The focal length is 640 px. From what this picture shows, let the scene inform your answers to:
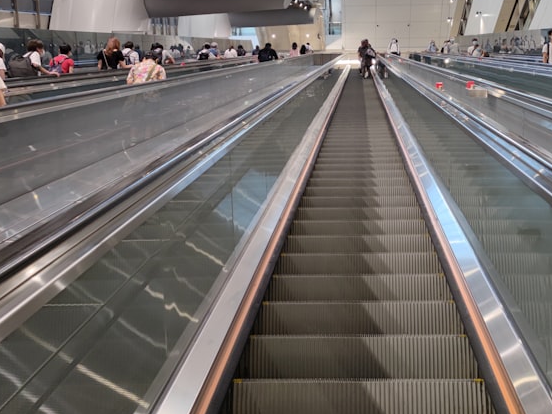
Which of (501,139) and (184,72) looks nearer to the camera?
(501,139)

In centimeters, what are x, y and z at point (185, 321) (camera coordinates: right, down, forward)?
(-42, 53, 313)

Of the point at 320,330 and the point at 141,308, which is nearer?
the point at 141,308

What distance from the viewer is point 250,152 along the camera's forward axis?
5.07m

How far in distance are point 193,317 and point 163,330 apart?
0.49 metres

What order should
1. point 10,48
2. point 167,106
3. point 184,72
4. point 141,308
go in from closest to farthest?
point 141,308, point 167,106, point 184,72, point 10,48

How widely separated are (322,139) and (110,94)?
528 centimetres

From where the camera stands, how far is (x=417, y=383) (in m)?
3.12

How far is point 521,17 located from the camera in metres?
28.4

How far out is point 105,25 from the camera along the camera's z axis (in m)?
22.8

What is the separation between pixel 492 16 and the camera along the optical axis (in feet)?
92.9

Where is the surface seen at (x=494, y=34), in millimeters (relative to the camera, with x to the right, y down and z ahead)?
(7559, -5966, 21261)

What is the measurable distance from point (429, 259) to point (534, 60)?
10744mm

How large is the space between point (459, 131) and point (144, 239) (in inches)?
120

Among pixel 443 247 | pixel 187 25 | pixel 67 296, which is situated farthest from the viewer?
pixel 187 25

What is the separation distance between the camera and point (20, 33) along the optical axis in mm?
12881

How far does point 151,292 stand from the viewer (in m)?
2.65

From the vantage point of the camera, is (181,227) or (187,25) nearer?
(181,227)

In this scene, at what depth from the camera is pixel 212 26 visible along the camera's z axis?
3728 centimetres

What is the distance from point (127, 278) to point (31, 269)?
1.91ft

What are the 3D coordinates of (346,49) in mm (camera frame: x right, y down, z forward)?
(4634, -10373, 41412)

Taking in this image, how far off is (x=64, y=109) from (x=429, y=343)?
279 centimetres

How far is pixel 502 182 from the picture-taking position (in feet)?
11.2
